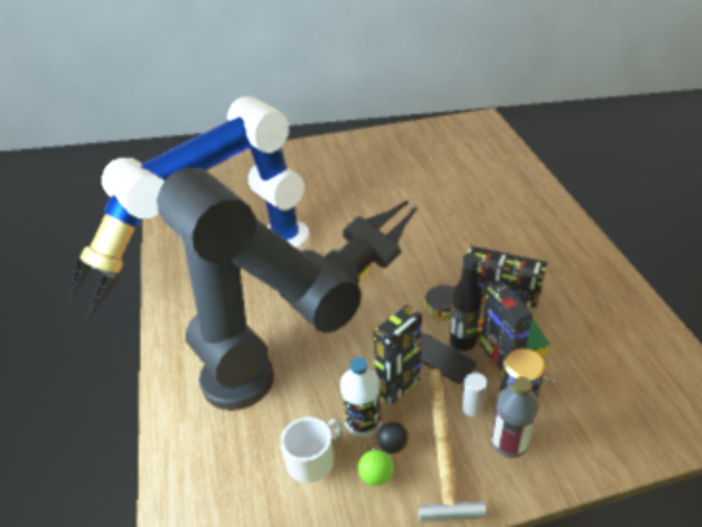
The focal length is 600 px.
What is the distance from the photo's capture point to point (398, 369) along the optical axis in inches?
43.12

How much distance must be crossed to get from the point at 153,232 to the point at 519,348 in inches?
39.45

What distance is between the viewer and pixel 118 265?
1.229 metres

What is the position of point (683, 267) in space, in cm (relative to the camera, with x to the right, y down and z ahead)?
(138.2, 1.4, 238.9)

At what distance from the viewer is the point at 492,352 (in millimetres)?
1195

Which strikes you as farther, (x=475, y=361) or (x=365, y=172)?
(x=365, y=172)

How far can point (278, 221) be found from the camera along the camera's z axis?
1.460 metres

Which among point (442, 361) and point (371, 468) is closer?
point (371, 468)

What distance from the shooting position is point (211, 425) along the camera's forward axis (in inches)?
44.92

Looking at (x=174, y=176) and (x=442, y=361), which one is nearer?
(x=174, y=176)

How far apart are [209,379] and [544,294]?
757mm

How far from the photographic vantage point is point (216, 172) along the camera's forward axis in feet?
5.971

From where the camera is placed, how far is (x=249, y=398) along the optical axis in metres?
1.148

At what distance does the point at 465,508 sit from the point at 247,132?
0.850 m

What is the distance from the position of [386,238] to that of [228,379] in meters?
0.404

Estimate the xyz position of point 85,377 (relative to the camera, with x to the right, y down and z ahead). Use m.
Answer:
(-0.935, 0.405, 2.170)

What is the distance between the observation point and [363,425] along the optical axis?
107.1 centimetres

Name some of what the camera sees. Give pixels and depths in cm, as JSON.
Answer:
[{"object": "bottle", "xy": [361, 398], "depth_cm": 101.8}, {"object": "box", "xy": [504, 323], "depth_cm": 111.1}]
